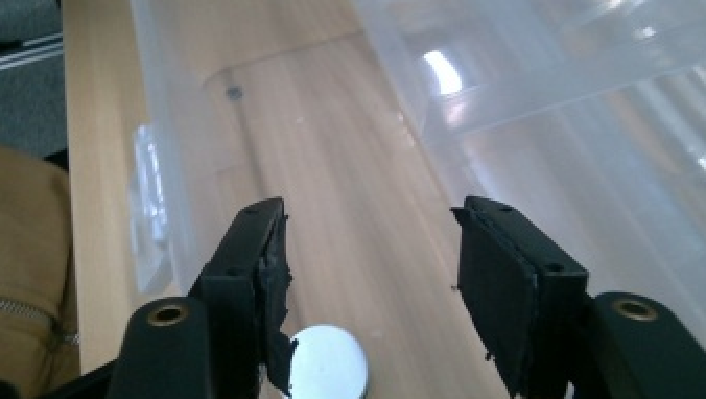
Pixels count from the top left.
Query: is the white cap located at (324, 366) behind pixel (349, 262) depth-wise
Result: no
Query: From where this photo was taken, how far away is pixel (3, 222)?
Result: The depth is 25.9 centimetres.
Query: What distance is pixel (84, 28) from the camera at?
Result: That's 38.8 centimetres.
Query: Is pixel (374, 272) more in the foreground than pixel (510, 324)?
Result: no
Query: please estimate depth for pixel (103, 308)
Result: The camera is 27.2 centimetres from pixel (103, 308).
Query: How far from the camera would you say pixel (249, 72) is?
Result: About 35.8 centimetres.
